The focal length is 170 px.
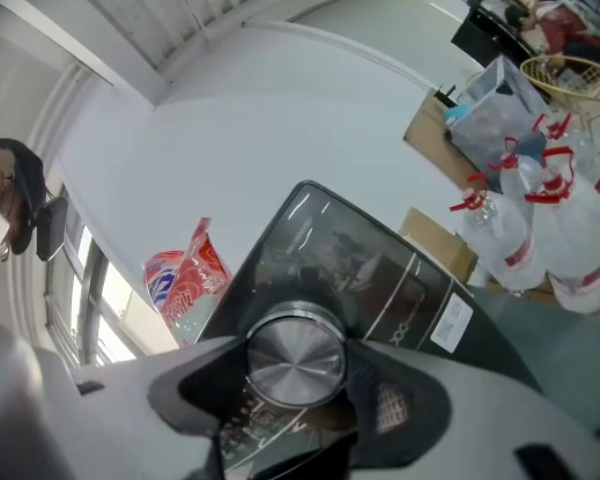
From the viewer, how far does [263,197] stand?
90.6 centimetres

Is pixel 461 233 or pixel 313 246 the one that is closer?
pixel 313 246

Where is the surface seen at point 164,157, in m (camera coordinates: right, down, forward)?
(-0.883, -0.558, 0.943)

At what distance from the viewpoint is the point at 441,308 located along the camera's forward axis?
109 millimetres

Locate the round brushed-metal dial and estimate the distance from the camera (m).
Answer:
(296, 359), 0.083 m

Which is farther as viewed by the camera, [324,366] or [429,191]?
[429,191]

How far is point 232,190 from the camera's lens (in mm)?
913

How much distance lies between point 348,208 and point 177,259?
345mm

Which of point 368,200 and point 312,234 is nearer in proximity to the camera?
point 312,234

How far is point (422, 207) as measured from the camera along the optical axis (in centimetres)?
87.0

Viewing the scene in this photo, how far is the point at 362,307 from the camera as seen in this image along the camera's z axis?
0.323 ft

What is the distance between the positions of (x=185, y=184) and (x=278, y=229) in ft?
3.573

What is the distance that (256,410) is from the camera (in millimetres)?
90

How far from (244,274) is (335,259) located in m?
0.065

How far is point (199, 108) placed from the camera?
95.7 centimetres

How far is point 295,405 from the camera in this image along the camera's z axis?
0.076 meters

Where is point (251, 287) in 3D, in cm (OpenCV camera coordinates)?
(-3.1, 3.0, 10.6)

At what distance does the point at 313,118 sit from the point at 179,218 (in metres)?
0.968
